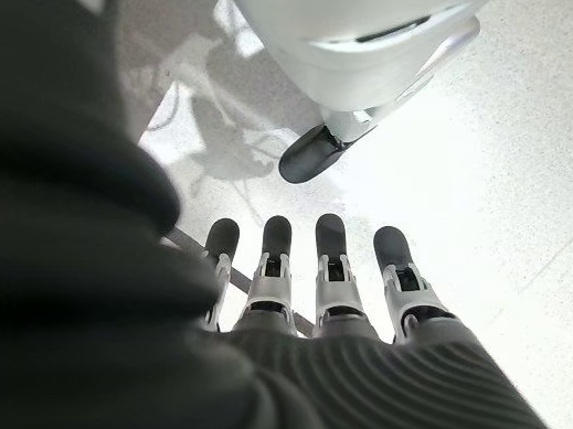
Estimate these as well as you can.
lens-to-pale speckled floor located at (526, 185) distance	20.8 in
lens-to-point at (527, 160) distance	20.6 in
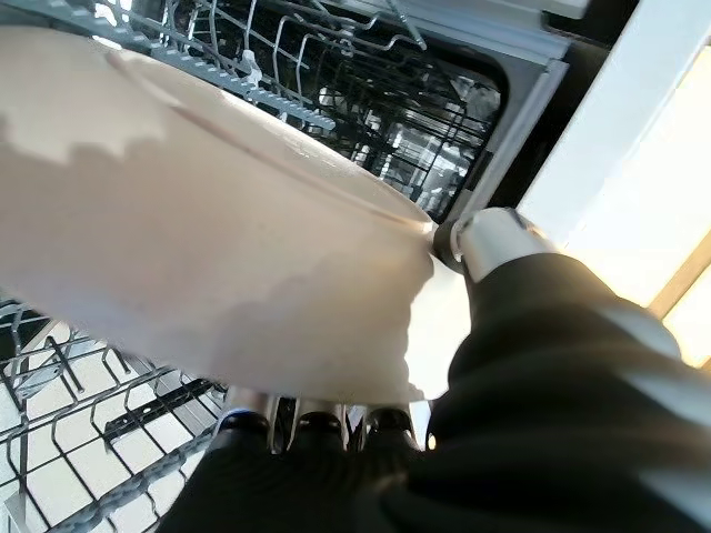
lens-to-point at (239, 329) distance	3.3 in
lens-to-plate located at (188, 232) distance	3.2 in
